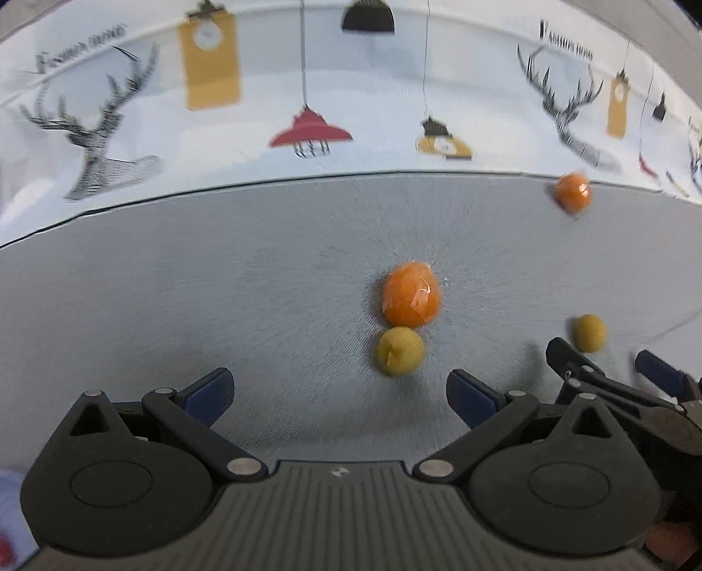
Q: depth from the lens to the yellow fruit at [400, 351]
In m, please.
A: 0.167 m
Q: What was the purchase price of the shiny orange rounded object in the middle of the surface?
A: The price cannot be determined from the photo.
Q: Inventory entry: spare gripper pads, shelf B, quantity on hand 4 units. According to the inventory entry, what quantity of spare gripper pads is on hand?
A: The entry lists 4 units on hand.
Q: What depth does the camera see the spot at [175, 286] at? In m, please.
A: 0.201 m
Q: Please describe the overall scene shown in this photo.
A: A black two-fingered gripper with dark blue pads extends over a grey surface, where a shiny orange rounded object sits next to a smaller yellowish one. Behind them is a white band printed with hanging lamps, clocks and antlered animals. A similar gripper and similar rounded objects also appear on the right side.
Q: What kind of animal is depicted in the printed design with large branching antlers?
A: A deer or stag.
